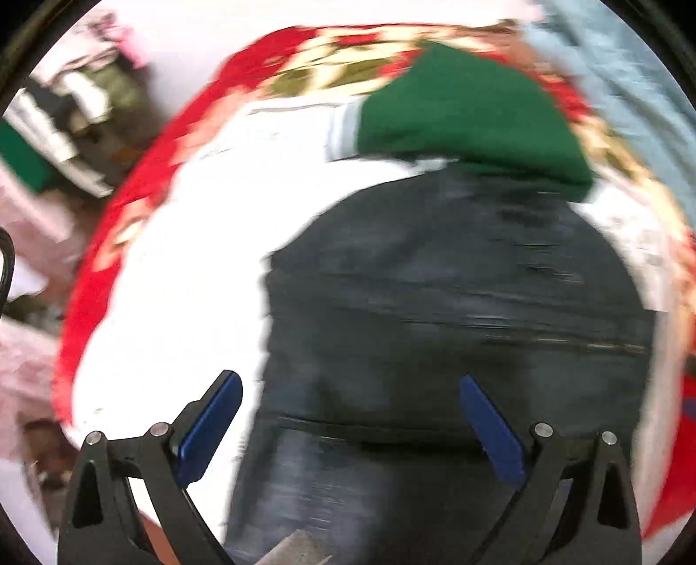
How far from the camera would you say the spot at (360, 450) is, in cm?
20 cm.
Camera distance of the spot at (192, 293), in cm?
29 cm.
What's the z-distance of the spot at (267, 195) from the camera, in cm?
33 cm.
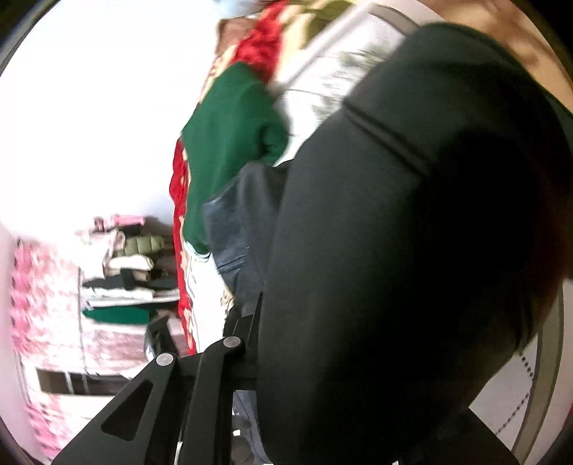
How far from the camera would you say the spot at (223, 362) is, in cm?
6 cm.
Camera distance of the spot at (143, 113), in cm?
89 cm.
What's the z-distance of the spot at (109, 263) from the camera, in cm?
154 cm.
